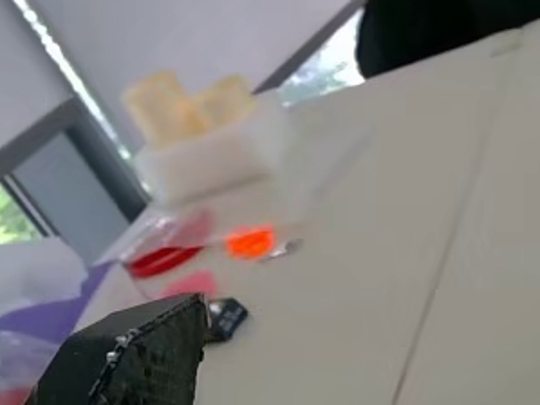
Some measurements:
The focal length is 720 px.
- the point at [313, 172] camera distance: 61.3 cm
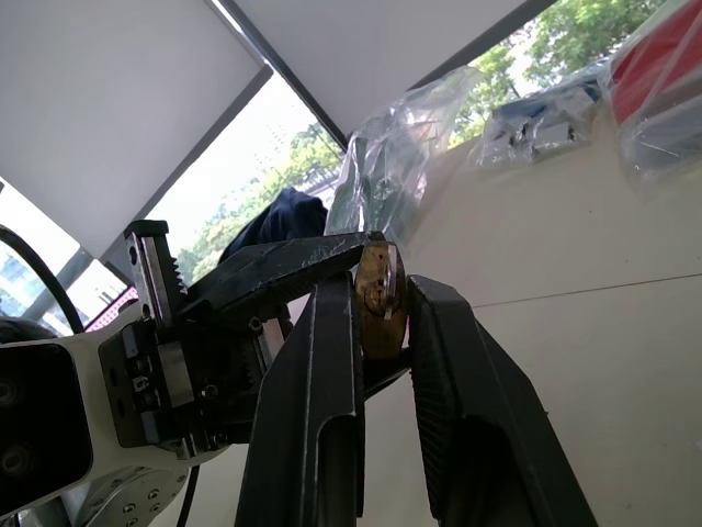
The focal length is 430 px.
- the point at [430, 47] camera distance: 73.0 cm
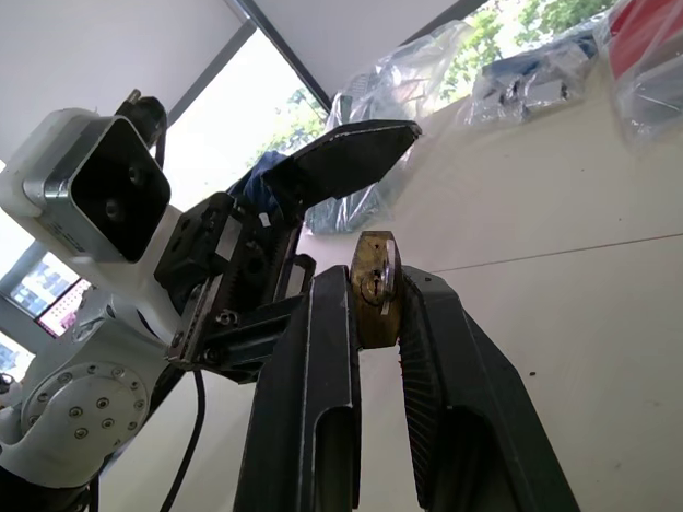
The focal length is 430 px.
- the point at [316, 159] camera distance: 16.2 cm
